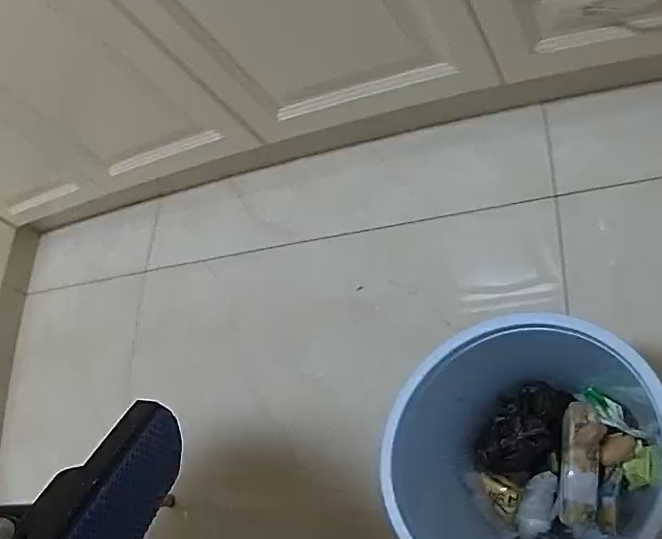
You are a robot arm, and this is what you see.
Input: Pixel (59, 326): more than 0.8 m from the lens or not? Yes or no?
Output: yes
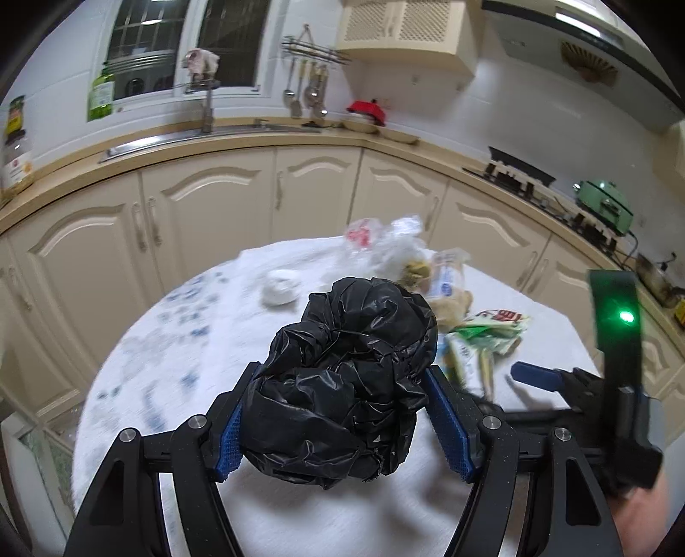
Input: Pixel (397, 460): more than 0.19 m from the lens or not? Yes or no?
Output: no
